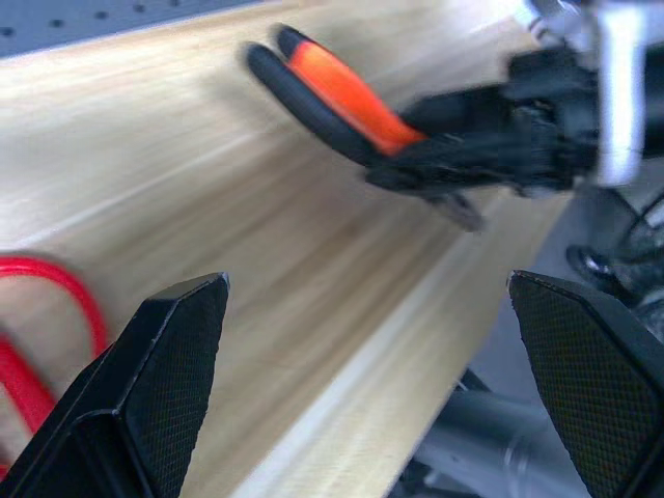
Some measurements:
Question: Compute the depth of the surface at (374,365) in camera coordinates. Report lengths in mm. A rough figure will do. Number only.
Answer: 221

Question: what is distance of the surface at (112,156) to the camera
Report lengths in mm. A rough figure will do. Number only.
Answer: 213

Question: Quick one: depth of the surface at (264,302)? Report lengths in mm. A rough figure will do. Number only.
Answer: 211

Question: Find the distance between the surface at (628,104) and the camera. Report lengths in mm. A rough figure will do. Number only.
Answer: 155

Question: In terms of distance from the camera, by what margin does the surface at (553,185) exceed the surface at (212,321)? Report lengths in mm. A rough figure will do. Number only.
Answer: 96

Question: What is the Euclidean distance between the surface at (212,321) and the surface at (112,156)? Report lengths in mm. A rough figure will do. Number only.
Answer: 164

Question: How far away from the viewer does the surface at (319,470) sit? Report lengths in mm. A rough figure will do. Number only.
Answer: 187

